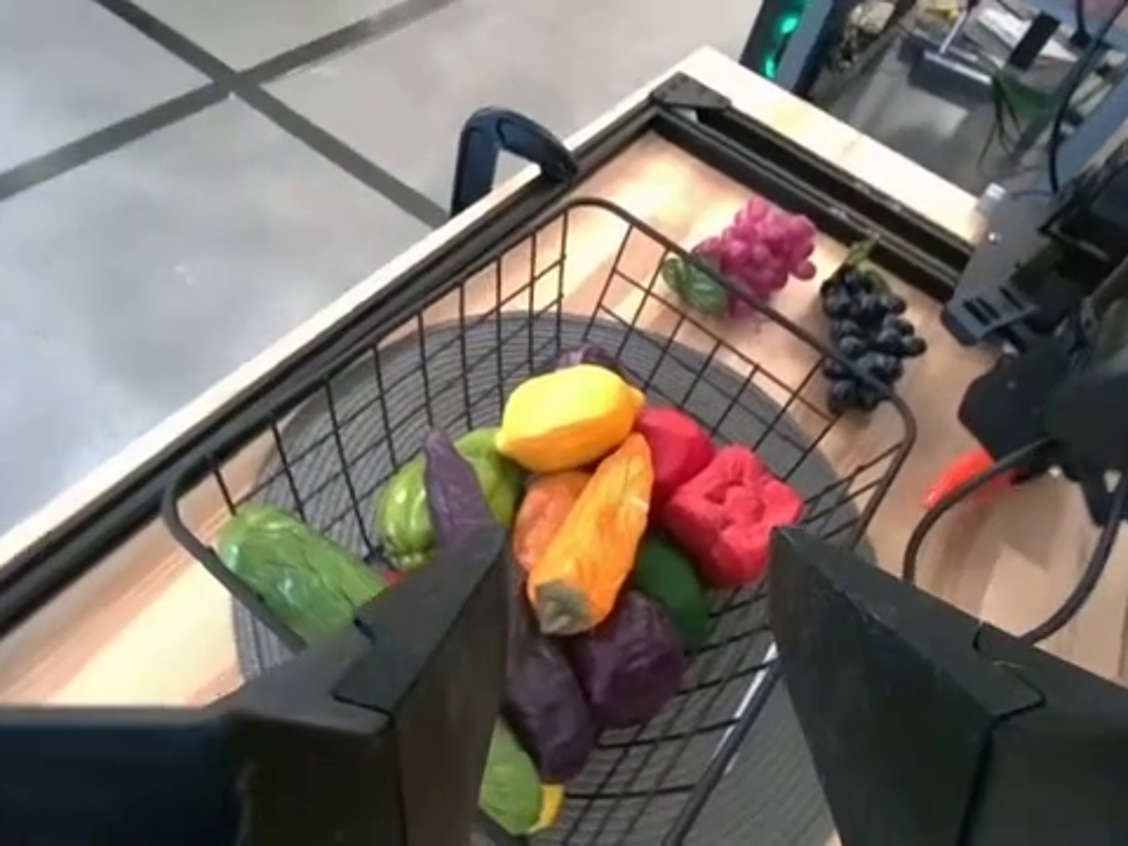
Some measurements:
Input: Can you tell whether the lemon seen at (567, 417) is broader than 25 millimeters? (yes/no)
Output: Yes
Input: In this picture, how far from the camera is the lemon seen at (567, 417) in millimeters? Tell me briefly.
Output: It's about 383 millimeters away.
